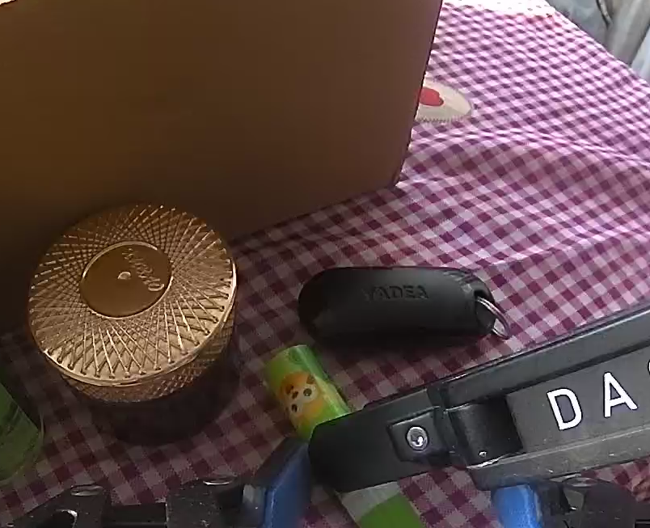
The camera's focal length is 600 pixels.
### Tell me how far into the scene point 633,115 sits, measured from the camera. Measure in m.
0.272

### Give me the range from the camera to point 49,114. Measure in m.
0.128

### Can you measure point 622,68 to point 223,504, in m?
0.310

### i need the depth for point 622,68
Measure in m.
0.299

